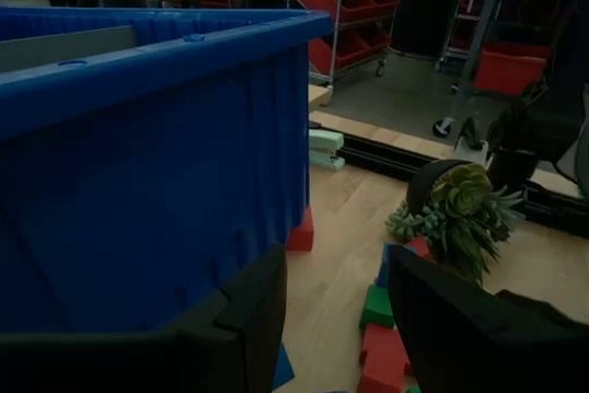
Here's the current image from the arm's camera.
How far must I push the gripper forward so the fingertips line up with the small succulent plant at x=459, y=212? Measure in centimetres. around 26.2 cm
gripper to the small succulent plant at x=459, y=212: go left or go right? right
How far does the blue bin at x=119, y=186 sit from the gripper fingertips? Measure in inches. around 4.3 in
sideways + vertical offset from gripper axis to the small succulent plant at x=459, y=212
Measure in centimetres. 15.4 cm right, then 9.1 cm down
